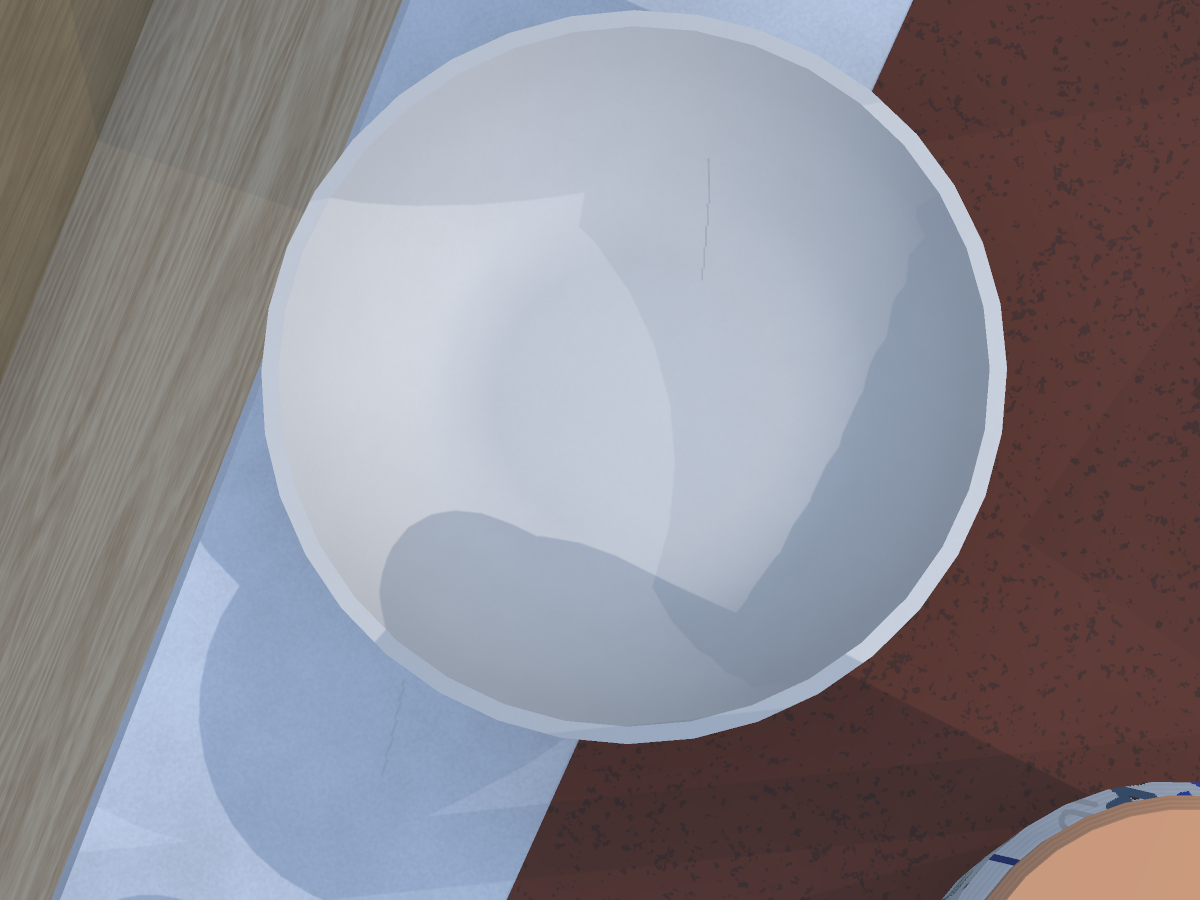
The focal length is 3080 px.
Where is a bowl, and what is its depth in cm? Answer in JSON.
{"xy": [634, 377], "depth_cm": 56.9}
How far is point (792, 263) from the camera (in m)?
0.57
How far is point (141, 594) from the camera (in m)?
1.41
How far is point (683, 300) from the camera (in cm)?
57.1
